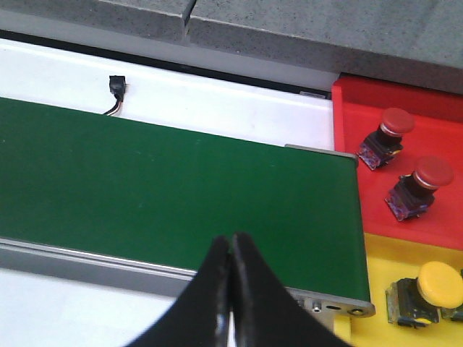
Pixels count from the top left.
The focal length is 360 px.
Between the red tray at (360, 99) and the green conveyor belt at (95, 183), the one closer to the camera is the green conveyor belt.
